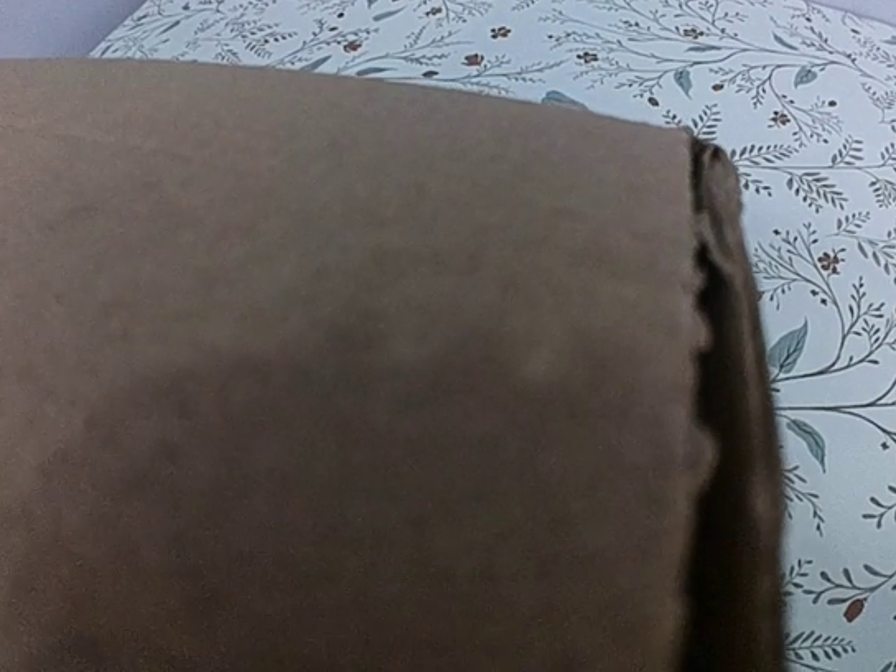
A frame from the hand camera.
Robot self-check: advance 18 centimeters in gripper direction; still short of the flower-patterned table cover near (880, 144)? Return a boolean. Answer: true
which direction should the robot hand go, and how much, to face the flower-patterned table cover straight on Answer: right: 24.4 centimeters; up: 3.5 centimeters
